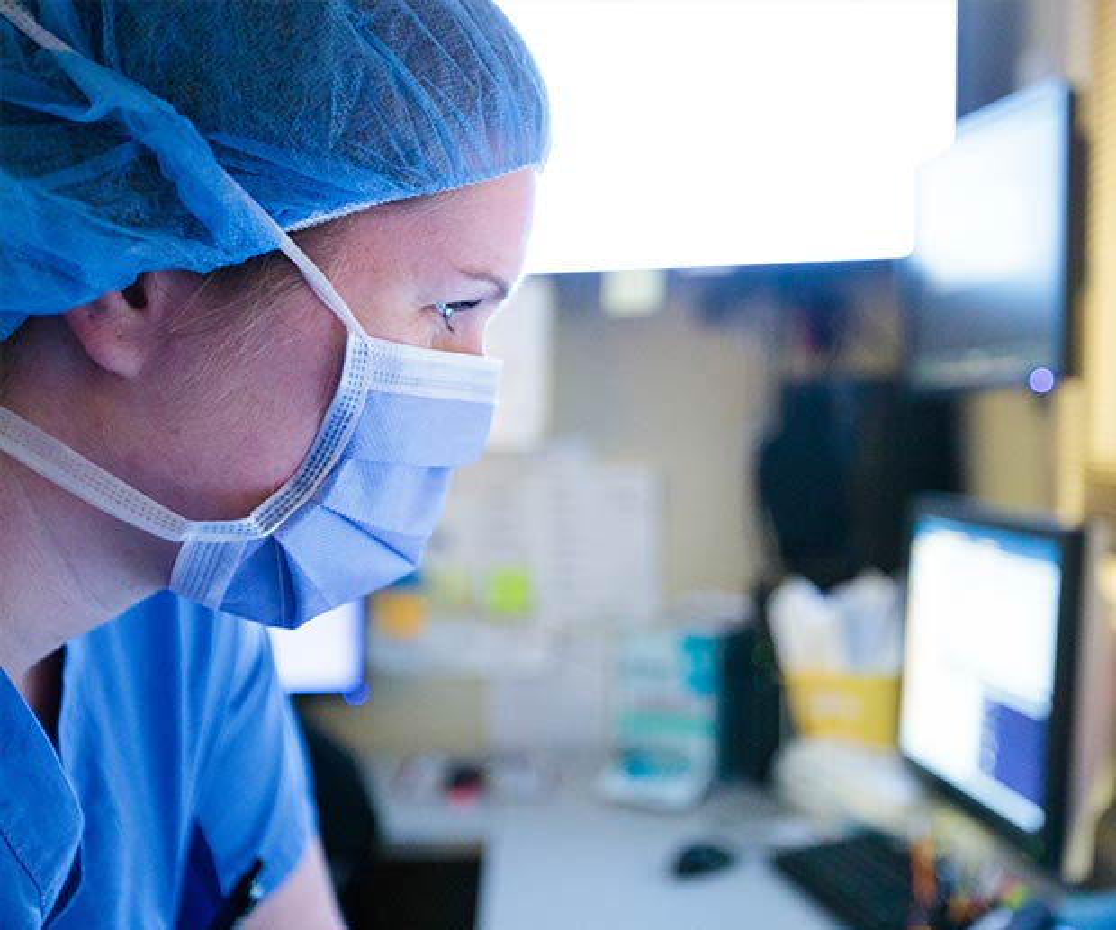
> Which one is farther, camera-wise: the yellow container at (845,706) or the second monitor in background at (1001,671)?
The more distant is the yellow container.
